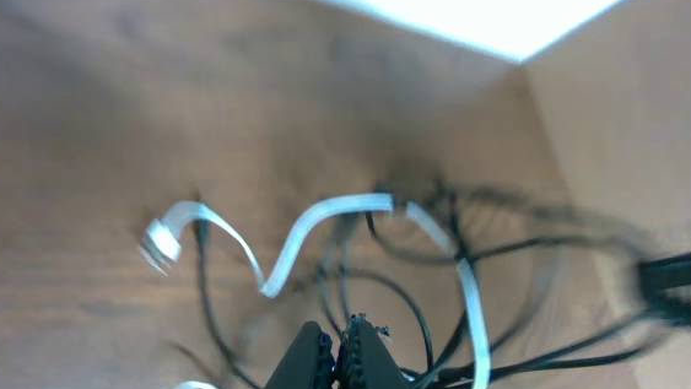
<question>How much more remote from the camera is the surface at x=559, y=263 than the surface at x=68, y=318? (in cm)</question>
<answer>44.8 cm</answer>
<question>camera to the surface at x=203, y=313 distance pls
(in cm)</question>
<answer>31.2 cm</answer>
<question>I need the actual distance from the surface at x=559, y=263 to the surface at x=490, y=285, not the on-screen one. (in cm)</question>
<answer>22.8 cm</answer>
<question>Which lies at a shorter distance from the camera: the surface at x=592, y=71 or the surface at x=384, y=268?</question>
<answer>The surface at x=384, y=268</answer>
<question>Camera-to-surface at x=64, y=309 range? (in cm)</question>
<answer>25.8 cm</answer>
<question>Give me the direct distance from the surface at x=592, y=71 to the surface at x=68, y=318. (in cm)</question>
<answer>90.5 cm</answer>
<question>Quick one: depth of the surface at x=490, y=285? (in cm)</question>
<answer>56.0 cm</answer>
